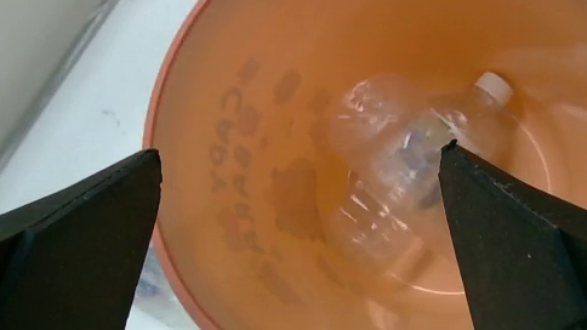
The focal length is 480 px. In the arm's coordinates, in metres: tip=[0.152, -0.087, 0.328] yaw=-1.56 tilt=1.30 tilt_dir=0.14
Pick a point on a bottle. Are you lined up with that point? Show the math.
Bottle: at (391, 131)
Going straight down, the gripper lands at: (467, 245)
Gap right in the image ≈ -0.035 m
Gap up in the image ≈ 0.081 m
Image right, in the arm's axes = (cos(yaw), sin(yaw)) = (cos(-1.56), sin(-1.56)) = (0.011, -1.000)
Image up, in the arm's axes = (-sin(yaw), cos(yaw)) = (1.000, 0.011)
Move = gap right * image right + gap up * image up = -0.035 * (0.011, -1.000) + 0.081 * (1.000, 0.011) = (0.081, 0.036) m
Goal = tip + move = (0.152, -0.087) + (0.081, 0.036) = (0.233, -0.051) m
Length of the move = sqrt(0.081^2 + 0.036^2) = 0.089 m
Lined up (within 0.02 m)? 0.089 >= 0.02, so no
